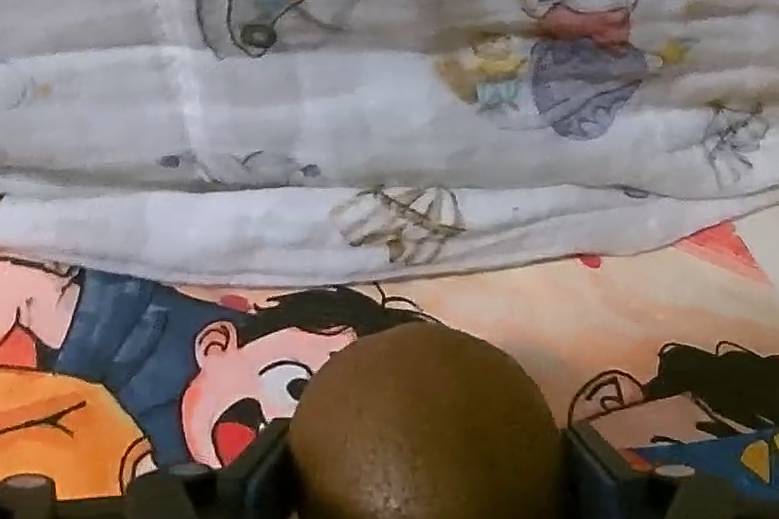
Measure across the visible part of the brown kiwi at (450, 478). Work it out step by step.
Actual span ≈ 4.8 cm
Edge pixels: (301, 502), (563, 460)
Apparent span = √((563 - 301)² + (502 - 460)²) = 265 px
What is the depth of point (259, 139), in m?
0.188
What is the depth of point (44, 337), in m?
0.176
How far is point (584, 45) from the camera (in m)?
0.194
